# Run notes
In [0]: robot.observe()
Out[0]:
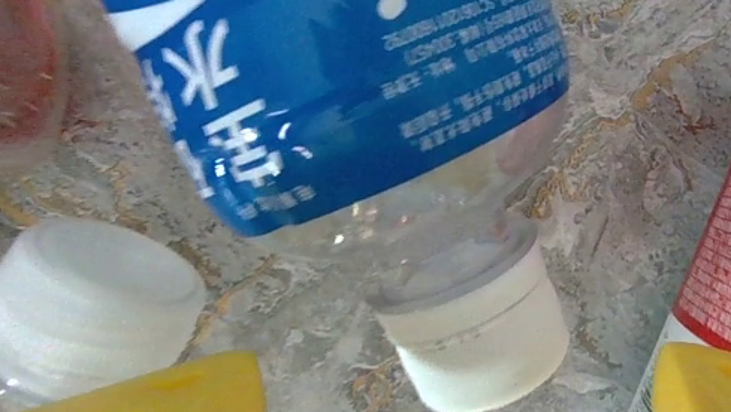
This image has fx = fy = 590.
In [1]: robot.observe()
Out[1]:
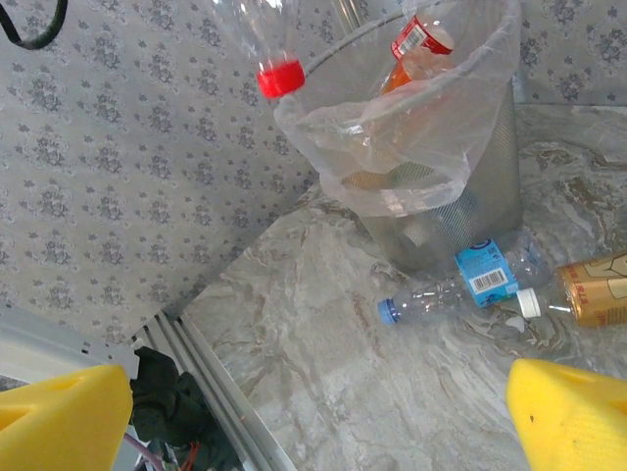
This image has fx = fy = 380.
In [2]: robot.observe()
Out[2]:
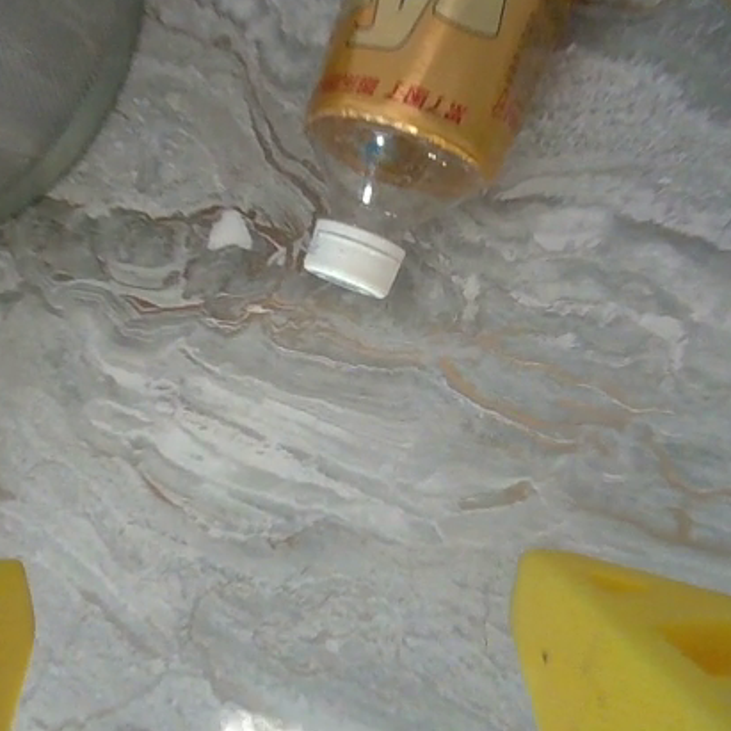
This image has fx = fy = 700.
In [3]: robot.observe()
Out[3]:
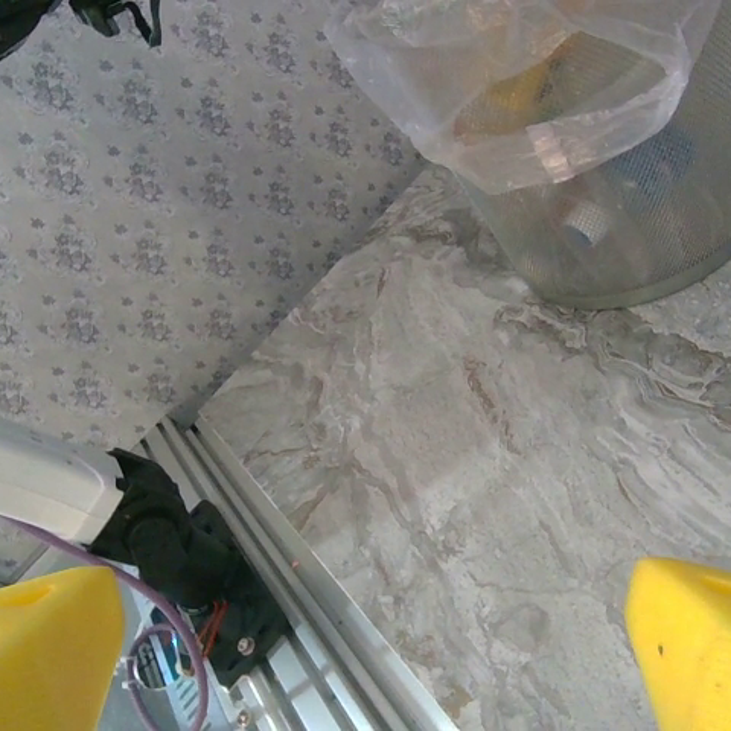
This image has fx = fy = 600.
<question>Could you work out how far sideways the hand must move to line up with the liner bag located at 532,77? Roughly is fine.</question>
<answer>9 cm right</answer>
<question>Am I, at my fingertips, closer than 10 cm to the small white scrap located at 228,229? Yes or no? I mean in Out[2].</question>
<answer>No</answer>
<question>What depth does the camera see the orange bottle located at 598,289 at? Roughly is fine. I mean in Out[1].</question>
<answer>~36 cm</answer>
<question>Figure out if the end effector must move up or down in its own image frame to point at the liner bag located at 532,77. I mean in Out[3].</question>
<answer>Up</answer>
